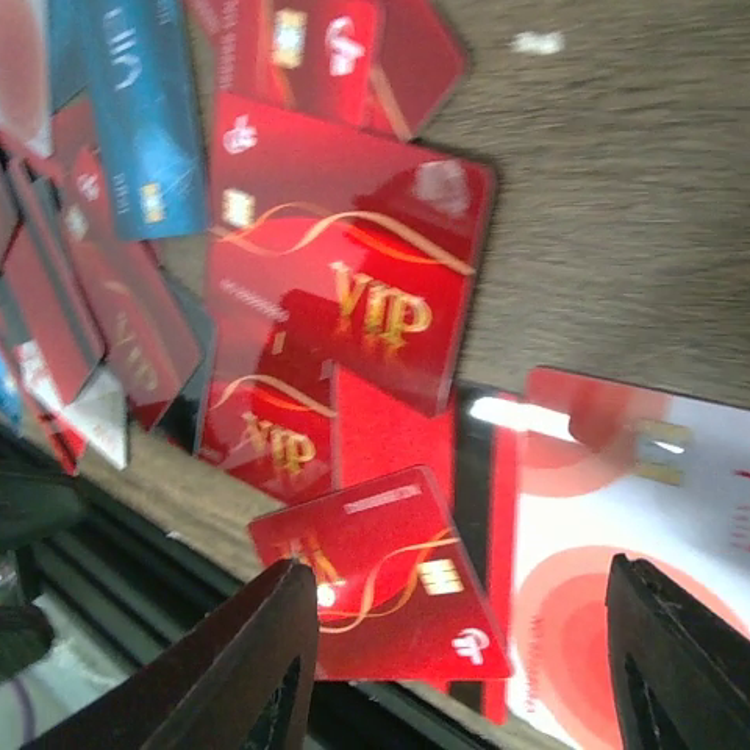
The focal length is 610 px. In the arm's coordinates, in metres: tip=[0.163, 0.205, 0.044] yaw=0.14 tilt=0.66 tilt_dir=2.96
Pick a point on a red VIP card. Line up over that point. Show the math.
Red VIP card: pixel (403, 610)
Spot straight below the gripper: (563, 513)
Error right in the picture: about -0.044 m
Error up in the picture: about -0.041 m
Picture right, in the arm's axes = (cos(yaw), sin(yaw)) = (cos(0.14), sin(0.14)) = (0.990, 0.140)
Picture up, in the arm's axes = (-sin(yaw), cos(yaw)) = (-0.140, 0.990)
Move = error right * picture right + error up * picture up = -0.044 * (0.990, 0.140) + (-0.041) * (-0.140, 0.990) = (-0.038, -0.047) m
Target = tip + move = (0.163, 0.205) + (-0.038, -0.047) = (0.125, 0.158) m
Distance to move = sqrt((-0.038)^2 + (-0.047)^2) = 0.060 m
Lined up before the move (within 0.02 m)? 0.060 >= 0.02, so no
